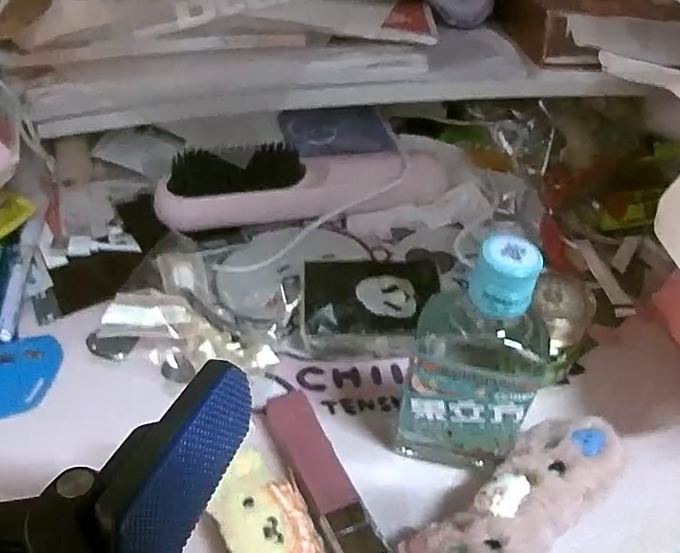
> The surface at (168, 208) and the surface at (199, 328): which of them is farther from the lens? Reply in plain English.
In terms of distance to the camera, between the surface at (168, 208) and the surface at (199, 328) the larger belongs to the surface at (168, 208).
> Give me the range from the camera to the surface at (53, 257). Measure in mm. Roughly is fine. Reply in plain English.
The photo places the surface at (53, 257) at a depth of 306 millimetres.
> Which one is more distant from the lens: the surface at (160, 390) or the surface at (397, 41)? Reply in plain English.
Ranking the surface at (160, 390) and the surface at (397, 41) by depth, the farther comes out as the surface at (397, 41).
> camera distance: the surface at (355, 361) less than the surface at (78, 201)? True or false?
True
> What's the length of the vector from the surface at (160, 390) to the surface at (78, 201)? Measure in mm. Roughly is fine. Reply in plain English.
The vector from the surface at (160, 390) to the surface at (78, 201) has a length of 166 millimetres.
